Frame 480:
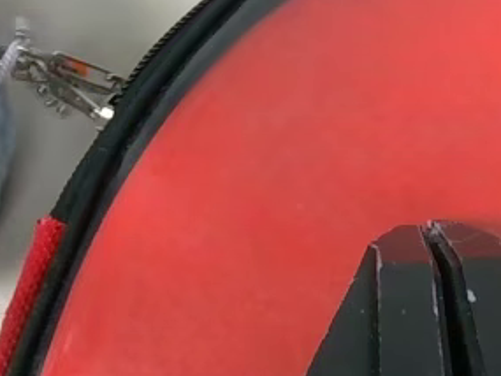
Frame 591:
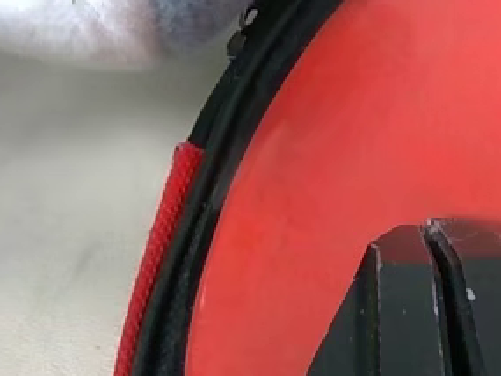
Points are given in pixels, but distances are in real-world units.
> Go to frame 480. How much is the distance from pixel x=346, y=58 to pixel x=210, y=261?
about 1.7 in
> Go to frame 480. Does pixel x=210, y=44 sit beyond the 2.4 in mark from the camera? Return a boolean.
true
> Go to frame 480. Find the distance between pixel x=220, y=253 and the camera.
about 4.6 in
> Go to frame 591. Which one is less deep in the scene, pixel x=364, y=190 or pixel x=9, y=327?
pixel x=364, y=190
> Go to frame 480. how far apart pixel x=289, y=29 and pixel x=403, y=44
about 0.8 in
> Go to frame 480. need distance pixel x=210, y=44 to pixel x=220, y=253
about 1.6 in
